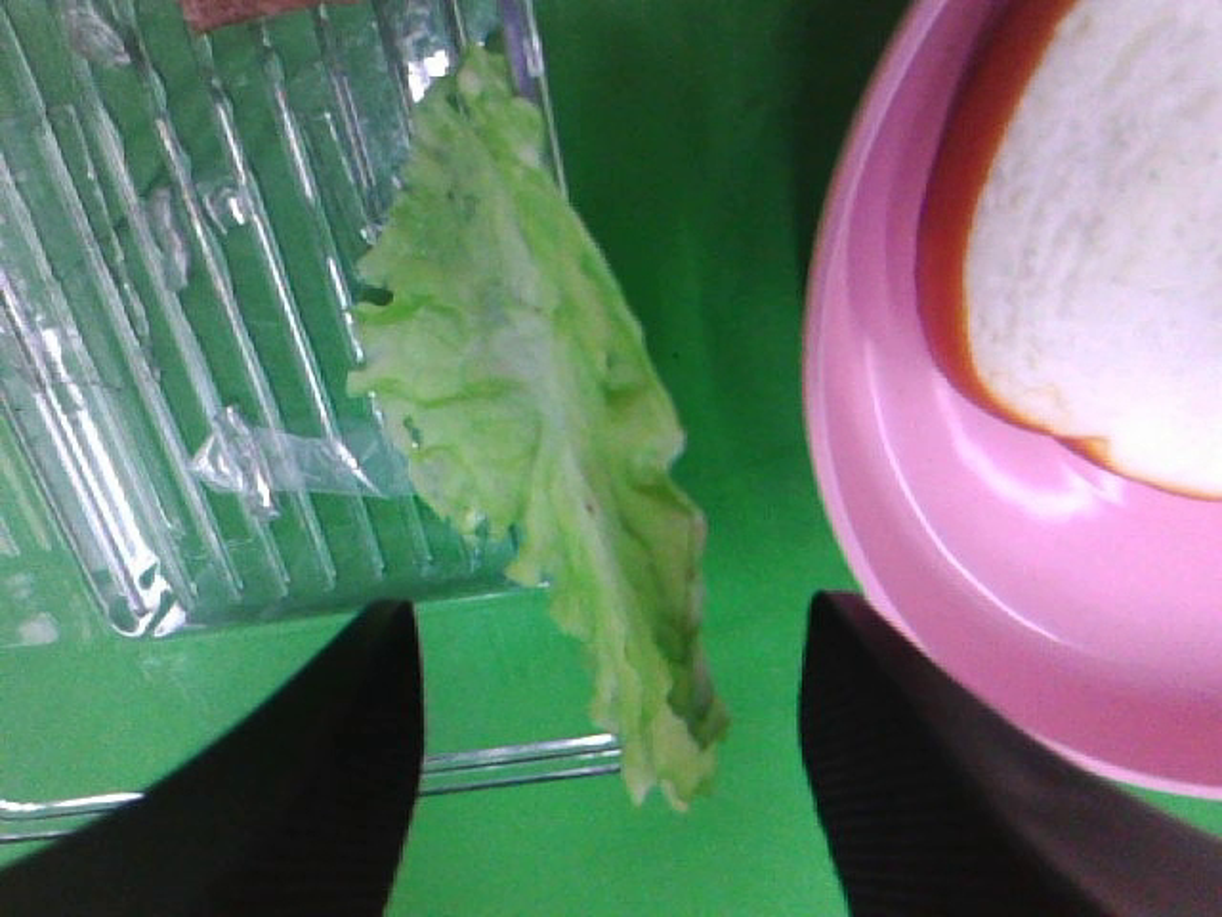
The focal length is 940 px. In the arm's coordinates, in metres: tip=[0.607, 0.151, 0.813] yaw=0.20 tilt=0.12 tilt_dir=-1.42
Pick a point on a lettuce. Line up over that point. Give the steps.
Lettuce: at (526, 423)
Spot straight below the gripper: (604, 392)
Offset right in the image: about -0.016 m
Offset up in the image: about -0.002 m
Image right, in the arm's axes = (cos(yaw), sin(yaw)) = (cos(0.20), sin(0.20)) = (0.980, 0.199)
Image up, in the arm's axes = (-sin(yaw), cos(yaw)) = (-0.199, 0.980)
Move = offset right * image right + offset up * image up = -0.016 * (0.980, 0.199) + (-0.002) * (-0.199, 0.980) = (-0.015, -0.005) m
Target = tip + move = (0.607, 0.151) + (-0.015, -0.005) = (0.592, 0.146) m
Length of the move = sqrt((-0.015)^2 + (-0.005)^2) = 0.016 m
Lined up before moving (within 0.02 m)? 0.016 < 0.02, so yes
